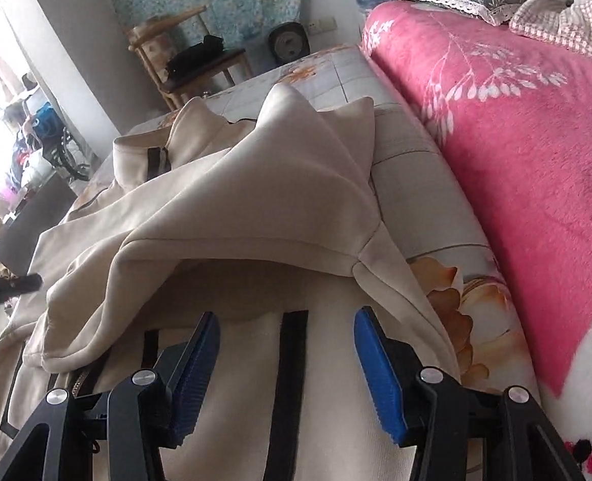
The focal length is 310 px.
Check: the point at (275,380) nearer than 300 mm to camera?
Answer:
yes
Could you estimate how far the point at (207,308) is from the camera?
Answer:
~204 mm
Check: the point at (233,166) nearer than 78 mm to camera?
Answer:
no
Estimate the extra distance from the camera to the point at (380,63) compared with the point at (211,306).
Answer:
~267 mm
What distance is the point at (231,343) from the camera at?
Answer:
~183 mm
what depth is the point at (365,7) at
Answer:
~1357 mm
